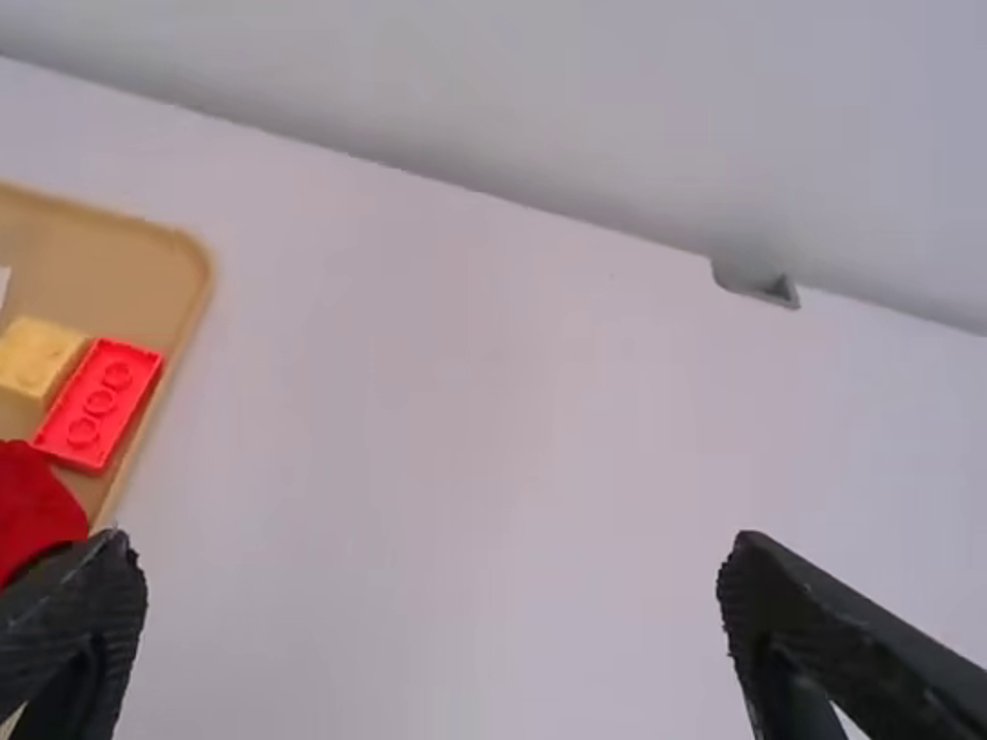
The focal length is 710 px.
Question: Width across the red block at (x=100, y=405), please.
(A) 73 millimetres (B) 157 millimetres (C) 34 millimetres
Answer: C

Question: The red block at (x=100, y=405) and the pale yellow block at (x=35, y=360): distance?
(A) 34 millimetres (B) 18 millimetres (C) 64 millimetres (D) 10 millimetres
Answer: A

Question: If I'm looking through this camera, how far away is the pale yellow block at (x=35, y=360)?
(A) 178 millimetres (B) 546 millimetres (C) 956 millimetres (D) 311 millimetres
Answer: D

